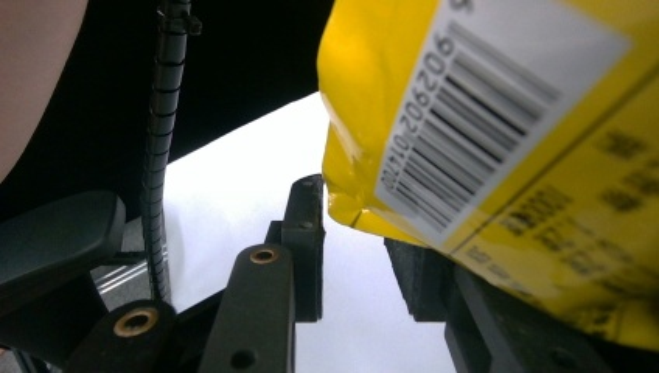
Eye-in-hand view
distance from the point at <135, 285> to the point at <580, 92>? (in centimetres)
137.6 centimetres
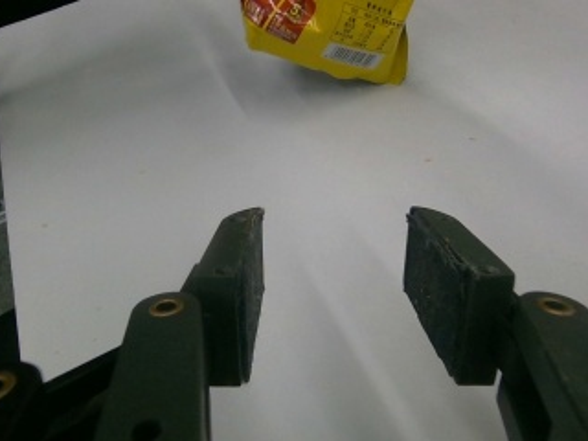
distance from the point at <250, 278> to the point at <539, 21>? (in centimetres)
29.2 centimetres
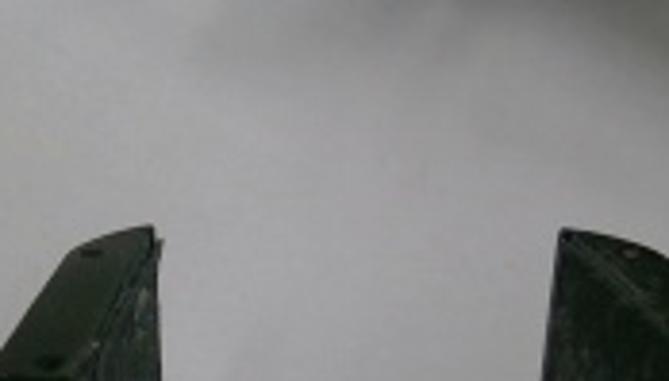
distance from the point at <355, 75> to the point at <551, 240>? (in centimetres)
8.0 centimetres
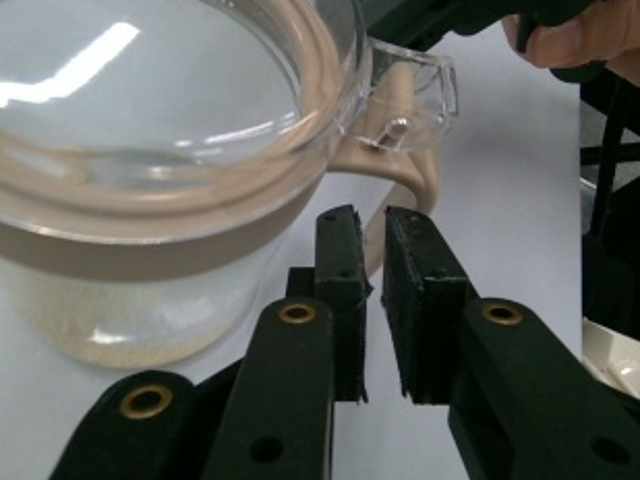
distance from the point at <618, 298> to the point at <634, 325>? (in centimetres)
1.9 centimetres
